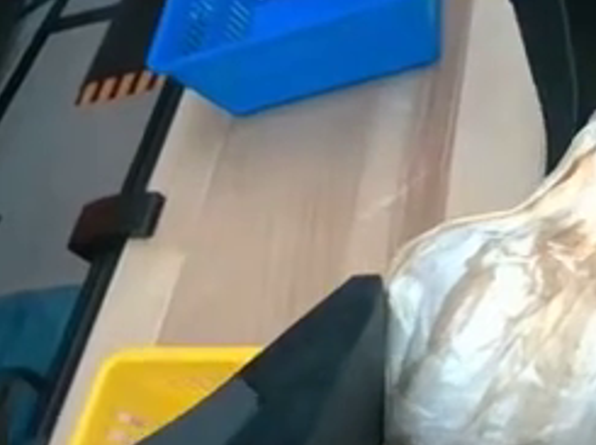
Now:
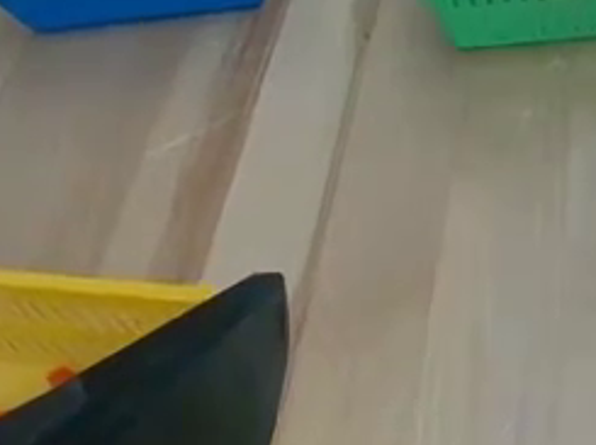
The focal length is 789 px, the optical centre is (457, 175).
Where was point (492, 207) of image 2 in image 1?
out of view
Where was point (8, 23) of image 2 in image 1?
[210, 110]
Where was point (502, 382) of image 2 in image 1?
out of view
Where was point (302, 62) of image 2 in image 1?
[490, 109]
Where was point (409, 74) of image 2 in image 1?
out of view
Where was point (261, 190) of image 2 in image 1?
hidden
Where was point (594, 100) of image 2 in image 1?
out of view
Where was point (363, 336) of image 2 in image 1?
out of view
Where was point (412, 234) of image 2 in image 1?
out of view
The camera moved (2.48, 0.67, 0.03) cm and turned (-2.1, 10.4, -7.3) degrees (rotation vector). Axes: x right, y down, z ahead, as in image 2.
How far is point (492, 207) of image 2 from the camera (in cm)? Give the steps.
Match in image 1: out of view, so can't triangulate
Estimated depth ≈ 30.8 cm
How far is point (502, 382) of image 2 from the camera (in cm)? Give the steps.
Match in image 1: out of view, so can't triangulate
Estimated depth ≈ 26.8 cm
